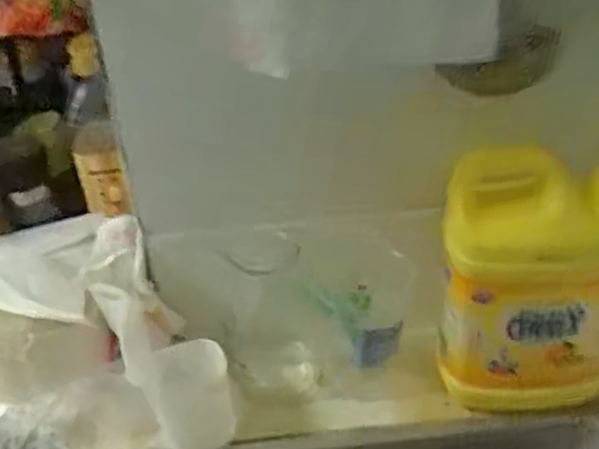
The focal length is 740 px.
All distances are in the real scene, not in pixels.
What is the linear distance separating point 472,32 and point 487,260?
0.553 ft

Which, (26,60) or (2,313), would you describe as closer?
(2,313)

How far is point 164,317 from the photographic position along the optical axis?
69.4 cm

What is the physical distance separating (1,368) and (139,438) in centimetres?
13.9

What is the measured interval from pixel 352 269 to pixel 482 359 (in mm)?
136

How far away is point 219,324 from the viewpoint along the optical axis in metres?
0.714

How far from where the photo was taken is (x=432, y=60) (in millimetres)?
528

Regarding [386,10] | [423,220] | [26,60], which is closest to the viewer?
[386,10]

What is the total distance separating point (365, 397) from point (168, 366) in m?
0.179

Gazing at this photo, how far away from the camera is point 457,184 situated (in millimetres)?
586

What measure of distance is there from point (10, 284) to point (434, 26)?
44.1cm

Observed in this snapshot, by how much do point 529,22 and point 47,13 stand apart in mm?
437

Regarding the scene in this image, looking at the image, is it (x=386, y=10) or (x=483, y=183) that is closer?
(x=386, y=10)

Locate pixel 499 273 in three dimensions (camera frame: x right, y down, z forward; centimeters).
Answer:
(15.3, 3.8, 56.3)

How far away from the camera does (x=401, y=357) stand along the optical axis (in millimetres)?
678

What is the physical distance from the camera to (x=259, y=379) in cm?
67.4

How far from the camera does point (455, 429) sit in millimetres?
633

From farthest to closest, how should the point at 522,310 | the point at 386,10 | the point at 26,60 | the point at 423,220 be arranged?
the point at 26,60
the point at 423,220
the point at 522,310
the point at 386,10

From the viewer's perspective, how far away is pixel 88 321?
2.086 ft

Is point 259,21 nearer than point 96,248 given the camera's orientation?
Yes

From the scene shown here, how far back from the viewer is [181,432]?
63.6 centimetres

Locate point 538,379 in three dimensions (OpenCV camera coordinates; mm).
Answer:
(198, 128, 605)

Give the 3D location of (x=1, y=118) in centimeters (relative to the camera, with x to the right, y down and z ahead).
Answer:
(-34.8, -12.3, 86.3)
